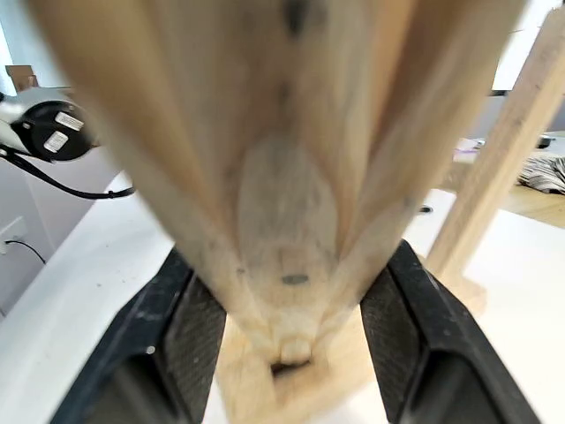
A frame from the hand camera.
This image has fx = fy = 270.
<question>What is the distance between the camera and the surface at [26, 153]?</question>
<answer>The camera is 0.288 metres from the surface at [26, 153].</answer>
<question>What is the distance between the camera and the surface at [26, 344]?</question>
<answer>The camera is 0.234 metres from the surface at [26, 344].</answer>
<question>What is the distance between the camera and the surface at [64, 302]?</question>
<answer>The camera is 0.284 metres from the surface at [64, 302].</answer>
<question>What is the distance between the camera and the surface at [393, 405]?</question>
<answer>The camera is 0.066 metres from the surface at [393, 405].</answer>
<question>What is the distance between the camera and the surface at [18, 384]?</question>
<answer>The camera is 0.198 metres from the surface at [18, 384].</answer>
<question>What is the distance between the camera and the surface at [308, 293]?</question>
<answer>The camera is 0.067 metres from the surface at [308, 293].</answer>
